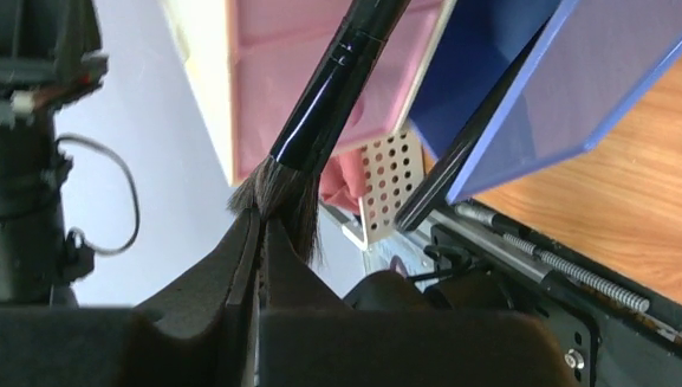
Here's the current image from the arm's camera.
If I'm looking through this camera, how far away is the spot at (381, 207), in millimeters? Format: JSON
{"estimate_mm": 537}

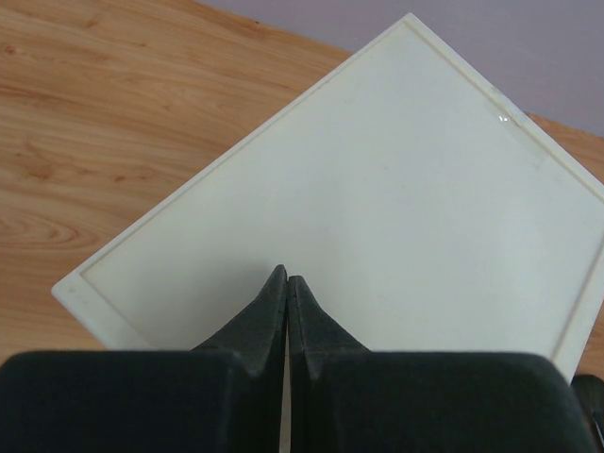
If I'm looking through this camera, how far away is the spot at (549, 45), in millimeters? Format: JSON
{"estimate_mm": 517}

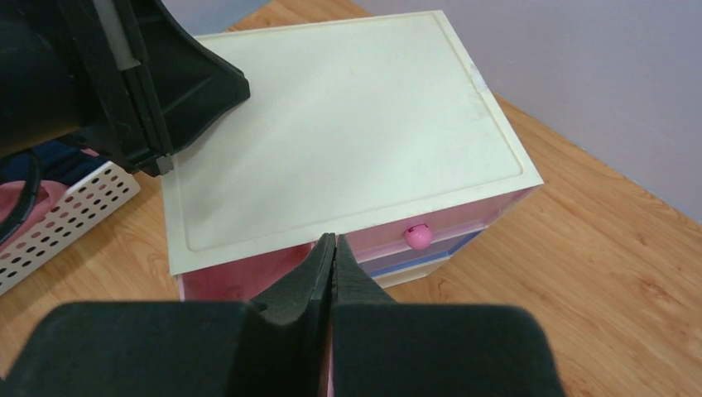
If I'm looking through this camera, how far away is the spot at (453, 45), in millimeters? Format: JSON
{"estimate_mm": 277}

